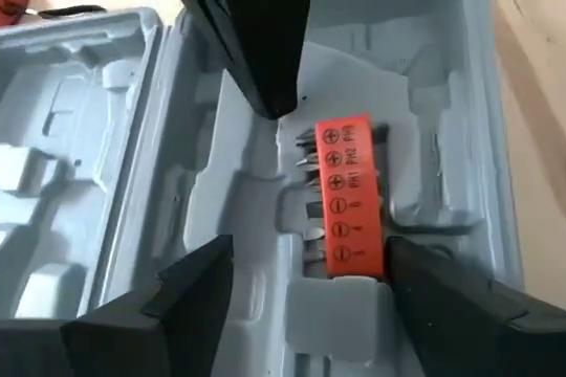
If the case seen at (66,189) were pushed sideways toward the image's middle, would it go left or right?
Right.
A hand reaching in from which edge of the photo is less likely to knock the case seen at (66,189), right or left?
Right.
